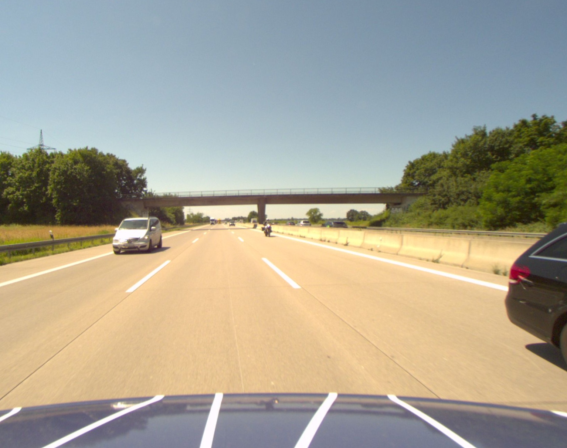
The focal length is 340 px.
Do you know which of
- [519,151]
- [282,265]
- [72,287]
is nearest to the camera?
[72,287]

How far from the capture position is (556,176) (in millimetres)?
36266

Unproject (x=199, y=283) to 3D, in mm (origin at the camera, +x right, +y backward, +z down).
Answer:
(-2311, -8709, 1588)

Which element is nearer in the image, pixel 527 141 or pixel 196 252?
pixel 196 252

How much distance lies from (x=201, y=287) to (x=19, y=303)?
4068 millimetres

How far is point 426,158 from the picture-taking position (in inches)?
2956

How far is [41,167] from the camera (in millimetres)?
57224

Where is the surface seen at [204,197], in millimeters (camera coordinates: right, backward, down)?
(-16304, -65046, -5203)

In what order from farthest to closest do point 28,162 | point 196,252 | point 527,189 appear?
point 28,162, point 527,189, point 196,252

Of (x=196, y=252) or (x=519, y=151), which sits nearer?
(x=196, y=252)

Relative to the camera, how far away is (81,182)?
56.1m

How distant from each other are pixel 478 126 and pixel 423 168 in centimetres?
1440

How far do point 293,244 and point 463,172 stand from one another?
43.6 m

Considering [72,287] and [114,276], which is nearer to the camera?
[72,287]

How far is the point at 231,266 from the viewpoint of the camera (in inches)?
467

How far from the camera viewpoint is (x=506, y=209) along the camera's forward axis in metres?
41.7

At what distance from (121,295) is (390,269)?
7946mm

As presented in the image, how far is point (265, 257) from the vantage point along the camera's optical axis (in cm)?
1446

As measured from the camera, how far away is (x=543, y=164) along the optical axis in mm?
41071

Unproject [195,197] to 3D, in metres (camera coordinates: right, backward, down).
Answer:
(-18.14, -65.13, -5.36)

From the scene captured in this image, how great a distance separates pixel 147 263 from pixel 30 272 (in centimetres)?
419

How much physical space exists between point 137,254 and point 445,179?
53131 millimetres

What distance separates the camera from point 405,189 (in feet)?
242
